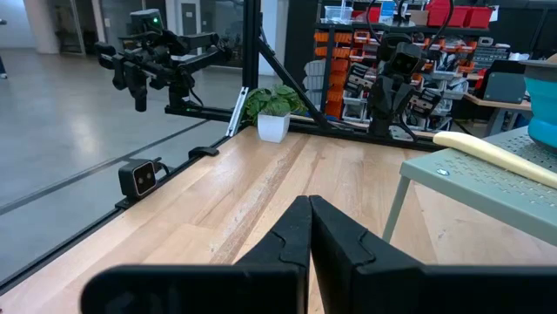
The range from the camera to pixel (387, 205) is 0.5 metres.
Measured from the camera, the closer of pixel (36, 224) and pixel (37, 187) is pixel (36, 224).
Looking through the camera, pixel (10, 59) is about 4.6 metres away.
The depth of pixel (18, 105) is 3.6 metres.
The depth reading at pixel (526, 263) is 0.4 metres.
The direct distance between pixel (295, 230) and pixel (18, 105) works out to 5.0 metres.
